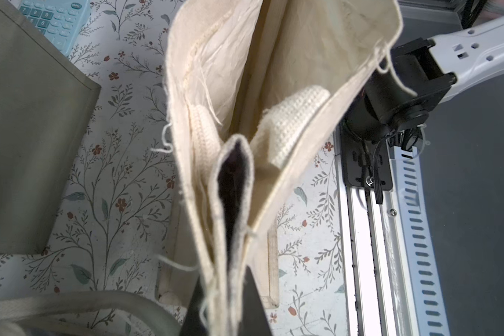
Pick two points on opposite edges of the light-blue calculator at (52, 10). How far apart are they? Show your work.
Real size ≈ 12.3 cm
Edge pixels: (20, 3), (87, 19)
Size in pixels = √((87 − 20)² + (19 − 3)²) = 69 px
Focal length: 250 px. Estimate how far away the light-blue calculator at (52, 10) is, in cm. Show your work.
Distance = focal length × real size / size in pixels = 250 × 12.3 / 69 = 44.6 cm
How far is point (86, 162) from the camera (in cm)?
37.1
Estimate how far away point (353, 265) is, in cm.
34.6
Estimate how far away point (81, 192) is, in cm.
35.5
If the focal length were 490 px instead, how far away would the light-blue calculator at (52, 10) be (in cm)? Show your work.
Distance = focal length × real size / size in pixels = 490 × 12.3 / 69 = 87.3 cm
